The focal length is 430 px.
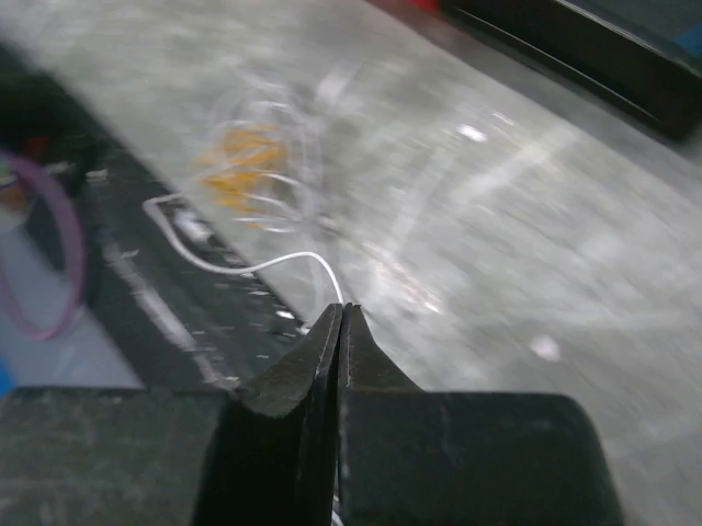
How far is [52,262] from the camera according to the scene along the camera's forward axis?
1.152 feet

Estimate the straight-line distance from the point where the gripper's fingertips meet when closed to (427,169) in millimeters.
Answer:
104

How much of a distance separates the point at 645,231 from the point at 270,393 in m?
0.172

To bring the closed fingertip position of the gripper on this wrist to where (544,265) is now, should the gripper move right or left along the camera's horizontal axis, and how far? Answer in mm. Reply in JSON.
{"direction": "right", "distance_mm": 88}

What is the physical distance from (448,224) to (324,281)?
0.076m

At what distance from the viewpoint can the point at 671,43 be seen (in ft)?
0.461

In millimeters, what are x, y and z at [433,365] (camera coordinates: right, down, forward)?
(37, 52, 212)

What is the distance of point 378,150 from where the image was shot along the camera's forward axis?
0.232m

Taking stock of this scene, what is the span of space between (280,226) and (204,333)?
8.7cm

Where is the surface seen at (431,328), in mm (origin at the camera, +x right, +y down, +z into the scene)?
(36, 33, 214)

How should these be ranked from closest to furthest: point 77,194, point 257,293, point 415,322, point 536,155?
point 536,155 → point 415,322 → point 257,293 → point 77,194

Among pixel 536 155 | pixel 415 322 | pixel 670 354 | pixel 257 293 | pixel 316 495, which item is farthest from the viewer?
pixel 257 293

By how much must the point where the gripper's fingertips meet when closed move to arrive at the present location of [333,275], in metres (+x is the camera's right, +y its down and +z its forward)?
(-0.009, -0.010, 0.090)

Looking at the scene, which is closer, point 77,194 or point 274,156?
point 274,156

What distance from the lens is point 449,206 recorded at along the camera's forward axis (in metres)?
0.213

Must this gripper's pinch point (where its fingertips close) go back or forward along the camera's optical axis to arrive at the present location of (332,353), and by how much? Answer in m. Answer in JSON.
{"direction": "back", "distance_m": 0.051}

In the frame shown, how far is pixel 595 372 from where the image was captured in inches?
7.16

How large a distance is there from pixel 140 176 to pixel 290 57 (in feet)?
0.471

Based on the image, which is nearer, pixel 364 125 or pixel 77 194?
pixel 364 125

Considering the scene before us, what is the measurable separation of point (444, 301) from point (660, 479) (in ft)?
0.365

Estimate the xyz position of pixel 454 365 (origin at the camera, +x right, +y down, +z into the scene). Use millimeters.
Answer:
(46, 50, 208)

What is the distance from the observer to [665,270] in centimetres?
17.3

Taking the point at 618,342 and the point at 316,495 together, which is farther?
the point at 618,342

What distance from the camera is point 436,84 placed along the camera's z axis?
22.0 centimetres

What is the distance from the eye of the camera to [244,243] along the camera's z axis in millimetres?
269

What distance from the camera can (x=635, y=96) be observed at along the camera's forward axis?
5.96 inches

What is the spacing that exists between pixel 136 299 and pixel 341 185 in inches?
6.87
